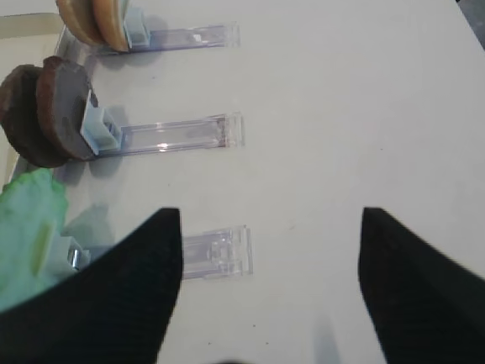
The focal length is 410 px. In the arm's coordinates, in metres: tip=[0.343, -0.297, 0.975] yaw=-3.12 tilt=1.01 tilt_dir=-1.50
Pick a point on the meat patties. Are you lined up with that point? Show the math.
Meat patties: at (50, 112)
Where the gripper would land if lowered straight down: (287, 358)
Gap right in the picture ~ -0.176 m
Gap up in the picture ~ 0.158 m
Picture right, in the arm's axes = (cos(yaw), sin(yaw)) = (cos(-3.12), sin(-3.12)) = (-1.000, -0.022)
Picture up, in the arm's axes = (-sin(yaw), cos(yaw)) = (0.022, -1.000)
Move = gap right * picture right + gap up * picture up = -0.176 * (-1.000, -0.022) + 0.158 * (0.022, -1.000) = (0.179, -0.154) m
Goal = tip + move = (0.343, -0.297) + (0.179, -0.154) = (0.522, -0.451) m
Length of the move = sqrt(0.179**2 + (-0.154)**2) = 0.236 m
Lined up (within 0.02 m)? 0.236 >= 0.02, so no
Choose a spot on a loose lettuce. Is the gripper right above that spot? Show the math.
Loose lettuce: at (29, 229)
Where the gripper would land if lowered straight down: (287, 358)
Gap right in the picture ~ -0.172 m
Gap up in the picture ~ 0.070 m
Picture right, in the arm's axes = (cos(yaw), sin(yaw)) = (cos(-3.12), sin(-3.12)) = (-1.000, -0.022)
Picture up, in the arm's axes = (-sin(yaw), cos(yaw)) = (0.022, -1.000)
Move = gap right * picture right + gap up * picture up = -0.172 * (-1.000, -0.022) + 0.070 * (0.022, -1.000) = (0.174, -0.066) m
Goal = tip + move = (0.343, -0.297) + (0.174, -0.066) = (0.517, -0.363) m
Length of the move = sqrt(0.174**2 + (-0.066)**2) = 0.186 m
Lined up (within 0.02 m)? 0.186 >= 0.02, so no
